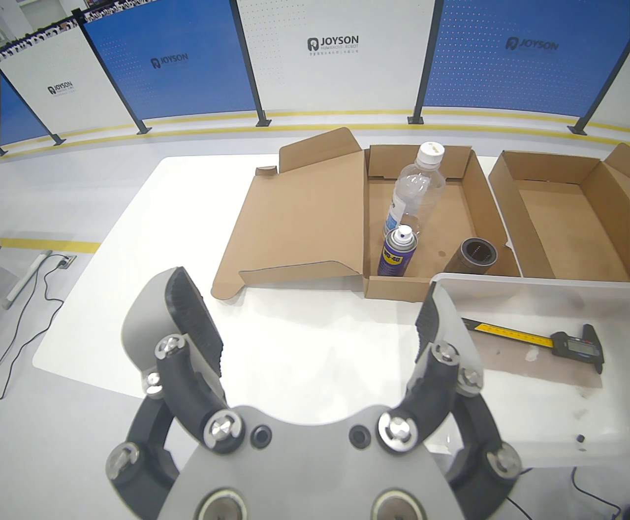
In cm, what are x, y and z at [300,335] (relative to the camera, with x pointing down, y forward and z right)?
(10.2, 36.9, -1.4)

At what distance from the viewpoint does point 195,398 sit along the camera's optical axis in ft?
0.23

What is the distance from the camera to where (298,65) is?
1.92 meters

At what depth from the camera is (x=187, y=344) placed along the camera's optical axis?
0.08 meters

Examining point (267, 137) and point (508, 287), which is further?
point (267, 137)

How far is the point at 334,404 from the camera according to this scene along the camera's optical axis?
1.033 feet

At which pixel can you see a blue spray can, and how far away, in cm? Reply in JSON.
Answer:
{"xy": [397, 253], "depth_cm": 32.8}

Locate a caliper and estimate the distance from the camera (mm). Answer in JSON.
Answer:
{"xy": [532, 337], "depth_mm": 319}

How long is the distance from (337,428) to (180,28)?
112.35 inches

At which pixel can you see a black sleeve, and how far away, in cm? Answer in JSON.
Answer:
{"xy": [475, 255], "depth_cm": 34.9}

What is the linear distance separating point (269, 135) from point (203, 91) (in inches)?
31.20

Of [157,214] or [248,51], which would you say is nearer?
[157,214]

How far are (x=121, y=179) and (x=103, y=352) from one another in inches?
95.98

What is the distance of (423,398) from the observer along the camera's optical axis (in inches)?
2.72

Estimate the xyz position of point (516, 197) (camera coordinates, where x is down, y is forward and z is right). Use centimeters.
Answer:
(-12.7, 39.2, 36.1)

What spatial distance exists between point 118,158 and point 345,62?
7.859 ft

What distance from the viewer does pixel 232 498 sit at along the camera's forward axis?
0.167ft

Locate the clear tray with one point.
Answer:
(516,281)

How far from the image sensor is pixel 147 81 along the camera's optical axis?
216.1cm

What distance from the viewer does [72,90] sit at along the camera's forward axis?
229.7cm

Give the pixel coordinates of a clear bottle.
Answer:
(416, 192)
